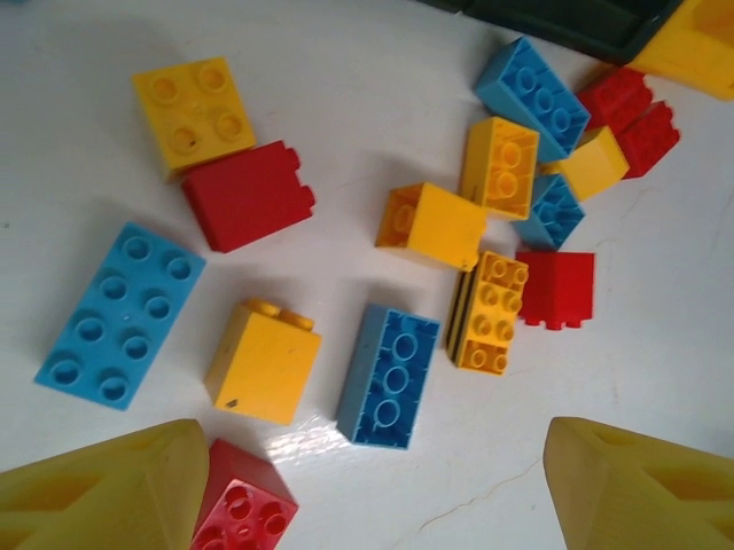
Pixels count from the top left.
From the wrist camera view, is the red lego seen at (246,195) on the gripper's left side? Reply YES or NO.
YES
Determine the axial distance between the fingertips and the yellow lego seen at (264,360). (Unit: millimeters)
roughly 73 millimeters
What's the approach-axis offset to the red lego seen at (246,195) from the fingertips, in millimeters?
roughly 94 millimeters
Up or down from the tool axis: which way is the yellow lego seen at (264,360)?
down
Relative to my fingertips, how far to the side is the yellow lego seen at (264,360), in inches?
left: 1.7 inches
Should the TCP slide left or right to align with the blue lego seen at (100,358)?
left
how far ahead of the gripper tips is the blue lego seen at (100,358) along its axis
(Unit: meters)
roughly 0.061 meters
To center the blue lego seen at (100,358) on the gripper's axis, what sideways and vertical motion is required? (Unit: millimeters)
left: 97 millimeters; down: 24 millimeters
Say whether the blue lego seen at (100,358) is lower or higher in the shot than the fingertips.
higher
